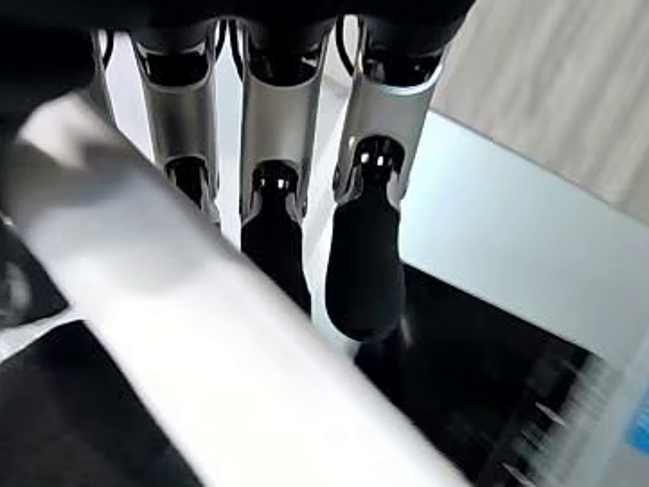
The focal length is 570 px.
Check if the spot at 216,326 is closer to camera than the spot at 391,292. Answer: Yep.
How far apart are the spot at 191,20 and the spot at 231,259 in real space, point to point? Answer: 3.3 centimetres.
If you stretched a string from the spot at 153,335 straight to the spot at 216,326, how long would it be? Answer: 0.9 centimetres.
